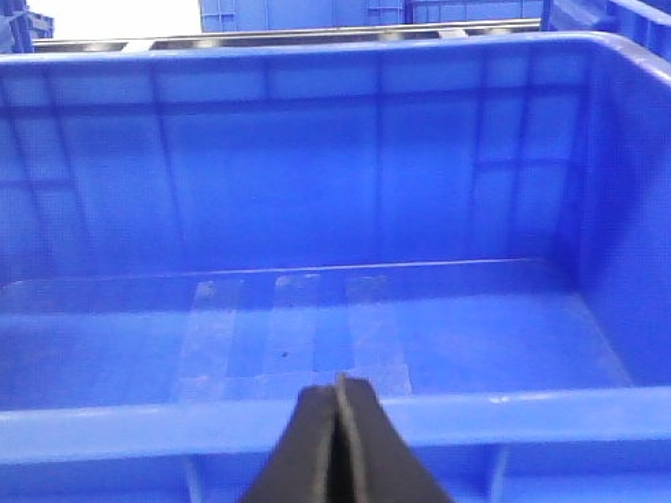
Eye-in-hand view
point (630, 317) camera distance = 366 mm.
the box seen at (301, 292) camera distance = 447 mm.
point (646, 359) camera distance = 348 mm.
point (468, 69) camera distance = 402 mm.
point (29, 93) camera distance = 405 mm.
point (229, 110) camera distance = 410 mm.
